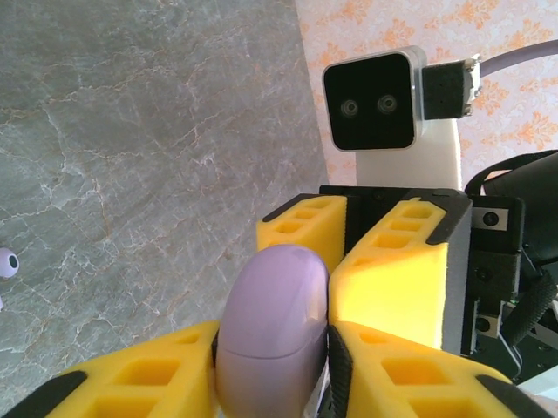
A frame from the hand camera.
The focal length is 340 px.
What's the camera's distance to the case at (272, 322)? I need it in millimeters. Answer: Maybe 72 mm.
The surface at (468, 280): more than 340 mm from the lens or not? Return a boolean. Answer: false
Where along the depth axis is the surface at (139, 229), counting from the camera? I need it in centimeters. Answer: It's about 26.3 cm away.
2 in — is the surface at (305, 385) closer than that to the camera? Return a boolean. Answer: false
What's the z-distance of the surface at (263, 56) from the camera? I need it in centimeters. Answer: About 48.3 cm.
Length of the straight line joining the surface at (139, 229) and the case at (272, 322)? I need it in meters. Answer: My estimate is 0.218 m.
